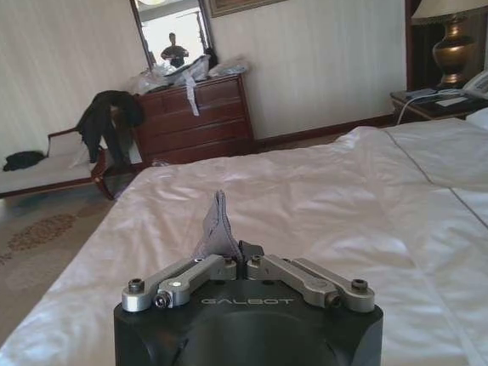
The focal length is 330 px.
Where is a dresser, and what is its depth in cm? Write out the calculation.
Location: (173, 135)
Endpoints: (133, 134), (248, 112)
Span in pixels = √((248 - 133)² + (134 - 112)²) = 117 px
Actual span ≈ 115.6 cm
Distance from the camera = focal length × actual span / span in pixels = 330 × 115.6 / 117 = 326.1 cm
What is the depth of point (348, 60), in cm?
331.2
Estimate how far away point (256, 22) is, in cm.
325.9
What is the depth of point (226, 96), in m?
3.078
